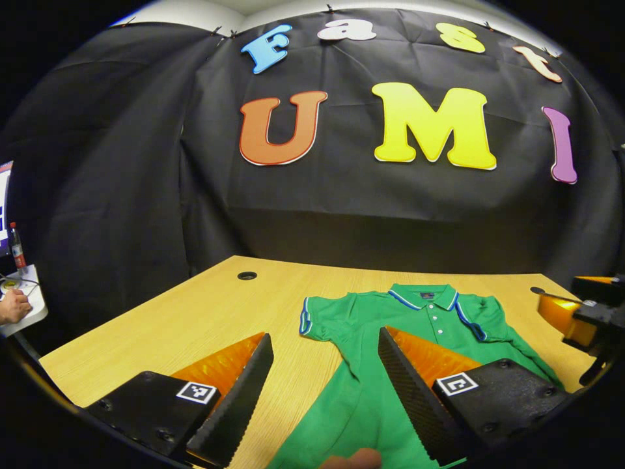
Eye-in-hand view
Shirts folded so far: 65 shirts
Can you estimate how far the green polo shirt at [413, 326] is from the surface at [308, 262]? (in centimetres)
approximately 36.7cm
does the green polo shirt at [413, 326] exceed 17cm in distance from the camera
yep
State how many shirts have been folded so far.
So far, 65 shirts have been folded.
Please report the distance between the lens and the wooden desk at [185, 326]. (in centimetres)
approximately 26.6cm
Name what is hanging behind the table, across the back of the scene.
A black curtain with colorful letters
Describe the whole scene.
A green short-sleeved polo shirt lies on a light wooden table, with black and orange gripper jaws in the foreground. Behind the table hangs a black curtain decorated with large colorful letters. At the left edge, a person's hand rests on a white surface near a bottle.
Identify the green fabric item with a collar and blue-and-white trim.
A polo shirt
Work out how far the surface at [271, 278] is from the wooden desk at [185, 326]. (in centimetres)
approximately 25.4cm
